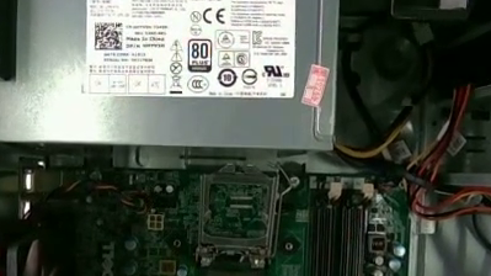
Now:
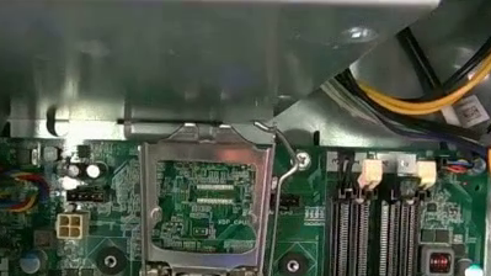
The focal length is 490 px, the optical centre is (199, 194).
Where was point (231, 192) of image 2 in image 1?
[251, 201]
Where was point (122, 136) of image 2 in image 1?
[183, 166]
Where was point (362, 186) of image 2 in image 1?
[330, 198]
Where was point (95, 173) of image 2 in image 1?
[170, 190]
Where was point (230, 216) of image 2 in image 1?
[251, 215]
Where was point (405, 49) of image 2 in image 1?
[358, 110]
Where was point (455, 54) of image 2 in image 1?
[389, 114]
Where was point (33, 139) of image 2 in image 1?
[130, 169]
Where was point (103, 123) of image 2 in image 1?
[171, 158]
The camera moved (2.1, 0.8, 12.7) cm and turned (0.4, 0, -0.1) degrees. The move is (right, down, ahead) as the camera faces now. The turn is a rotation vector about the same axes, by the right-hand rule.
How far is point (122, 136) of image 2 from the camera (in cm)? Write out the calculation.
Same point in image 1: (183, 166)
Lens distortion: small
With the camera's turn undone = (183, 166) rotated by (-0.4, 0, 0.1) degrees = (183, 169)
Parallax in x = 183 - 122 = 61 px
Pixels from centre = 183 - 199 = -16 px
Depth = (focal length * move right - pixels from centre * move ahead) / parallax = (490 * 2.1 - (-16) * 12.7) / 61 = (1029 - (-203.2)) / 61 = 1232.2 / 61 = 20.2 cm
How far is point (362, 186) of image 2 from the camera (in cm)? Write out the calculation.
Same point in image 1: (330, 198)
Lens distortion: small
With the camera's turn undone = (330, 198) rotated by (-0.4, 0, 0.1) degrees = (330, 202)
Parallax in x = 330 - 362 = -32 px
Pixels from centre = 330 - 199 = 131 px
Depth = (focal length * move right - pixels from centre * move ahead) / parallax = (490 * 2.1 - 131 * 12.7) / (-32) = (1029 - 1663.7) / (-32) = -634.7 / (-32) = 19.8 cm
